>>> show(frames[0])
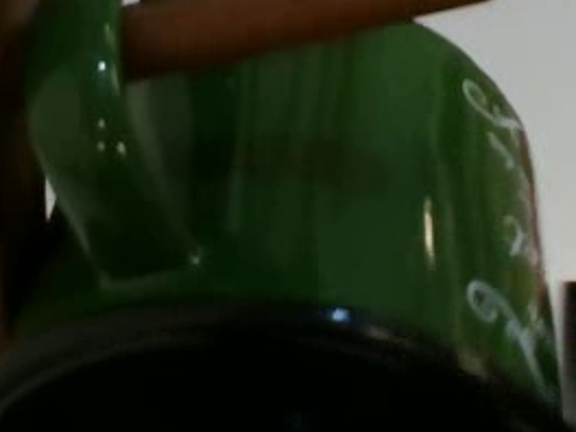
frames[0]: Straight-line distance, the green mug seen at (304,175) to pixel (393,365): 2.6 centimetres.
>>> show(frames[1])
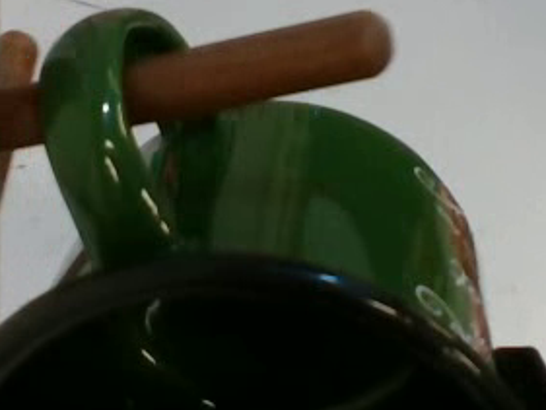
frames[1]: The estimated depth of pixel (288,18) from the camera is 62.8 centimetres.
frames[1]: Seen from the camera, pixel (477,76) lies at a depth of 61.5 centimetres.
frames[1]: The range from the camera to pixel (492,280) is 52.6 centimetres.
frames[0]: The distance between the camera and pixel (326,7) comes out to 14.5 centimetres.
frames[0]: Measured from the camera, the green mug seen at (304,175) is 15.2 centimetres away.
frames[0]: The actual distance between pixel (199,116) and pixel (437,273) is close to 3.5 centimetres.
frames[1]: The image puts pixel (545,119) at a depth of 59.9 centimetres.
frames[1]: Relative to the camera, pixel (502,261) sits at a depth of 53.4 centimetres.
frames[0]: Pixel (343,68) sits 16.9 centimetres from the camera.
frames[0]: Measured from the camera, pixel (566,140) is 53.4 centimetres away.
